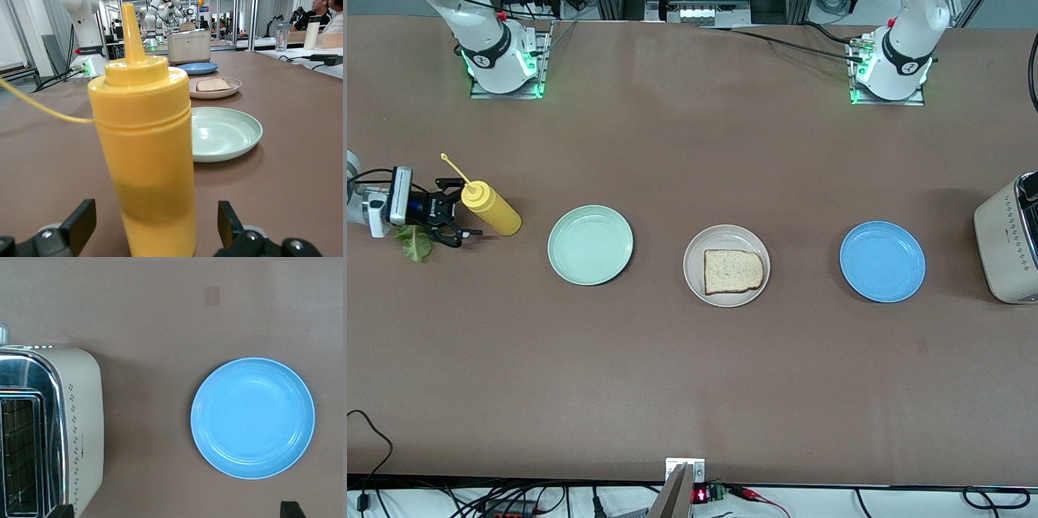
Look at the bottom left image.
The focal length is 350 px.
Q1. what's the forward distance to the blue plate seen at (x=251, y=418) from the fingertips along the gripper's pointing direction
I need it in mm.
A1. Roughly 404 millimetres.

Q2. Is the toaster seen at (x=78, y=429) inside 530 millimetres of the manipulator's finger tips? Yes or no?
A2. Yes.

Q3. Operator question: is the blue plate seen at (x=251, y=418) to the gripper's left in this view? Yes or no?
A3. No.

